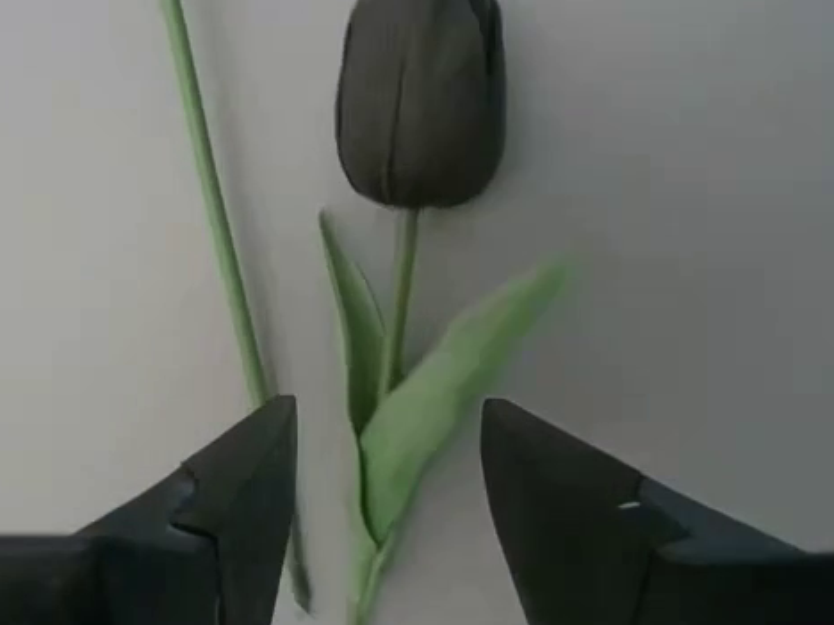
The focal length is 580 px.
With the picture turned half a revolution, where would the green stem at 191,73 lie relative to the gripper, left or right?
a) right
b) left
a) right
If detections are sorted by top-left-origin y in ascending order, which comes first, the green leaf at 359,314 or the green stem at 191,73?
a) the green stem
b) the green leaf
a) the green stem
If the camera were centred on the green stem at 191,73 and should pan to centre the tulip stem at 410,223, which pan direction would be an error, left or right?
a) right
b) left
b) left
